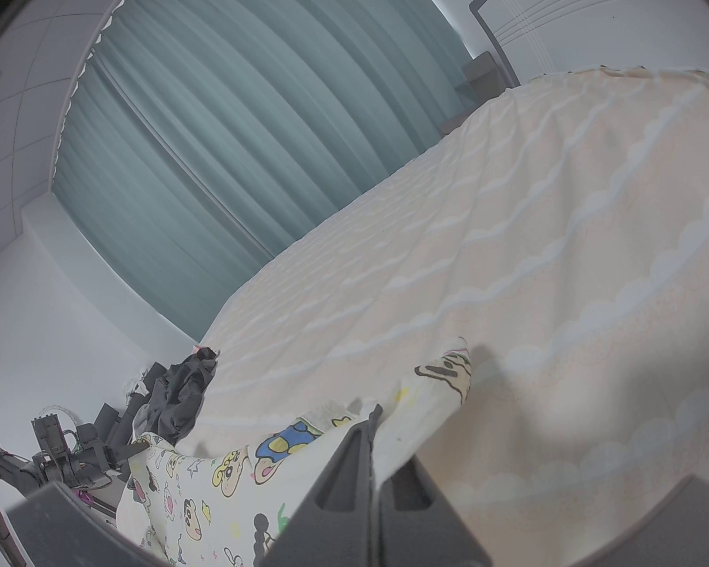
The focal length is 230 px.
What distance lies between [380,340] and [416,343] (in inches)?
1.86

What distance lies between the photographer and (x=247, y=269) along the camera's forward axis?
1.697 meters

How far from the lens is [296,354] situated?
13.20 inches

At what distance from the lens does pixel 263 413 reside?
27.9cm

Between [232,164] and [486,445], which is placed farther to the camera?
[232,164]

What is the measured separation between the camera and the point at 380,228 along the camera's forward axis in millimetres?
493

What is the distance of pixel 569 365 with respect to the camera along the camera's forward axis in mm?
97

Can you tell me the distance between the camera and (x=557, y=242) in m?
0.146

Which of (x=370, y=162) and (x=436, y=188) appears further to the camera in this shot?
(x=370, y=162)

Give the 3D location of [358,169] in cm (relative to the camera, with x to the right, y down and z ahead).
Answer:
(1.9, -65.8, 125.4)

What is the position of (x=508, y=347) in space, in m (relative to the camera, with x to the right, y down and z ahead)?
(0.108, 0.043, 0.137)

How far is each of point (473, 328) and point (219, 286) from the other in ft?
6.834

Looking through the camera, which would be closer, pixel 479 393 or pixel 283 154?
pixel 479 393

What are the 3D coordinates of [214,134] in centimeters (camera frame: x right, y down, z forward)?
(-86.3, -92.6, 115.5)

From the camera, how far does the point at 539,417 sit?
0.093 m

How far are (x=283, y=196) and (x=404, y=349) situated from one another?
4.638 feet

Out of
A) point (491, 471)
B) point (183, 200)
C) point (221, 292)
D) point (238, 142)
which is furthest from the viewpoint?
point (221, 292)

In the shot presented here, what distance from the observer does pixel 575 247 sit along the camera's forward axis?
12.8 cm

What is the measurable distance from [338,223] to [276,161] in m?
0.786

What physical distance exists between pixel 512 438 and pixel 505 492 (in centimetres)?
3.1

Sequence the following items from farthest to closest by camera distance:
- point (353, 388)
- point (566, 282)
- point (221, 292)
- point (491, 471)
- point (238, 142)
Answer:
point (221, 292), point (238, 142), point (353, 388), point (566, 282), point (491, 471)

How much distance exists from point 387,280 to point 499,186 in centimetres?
19.6

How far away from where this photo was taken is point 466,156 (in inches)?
14.62
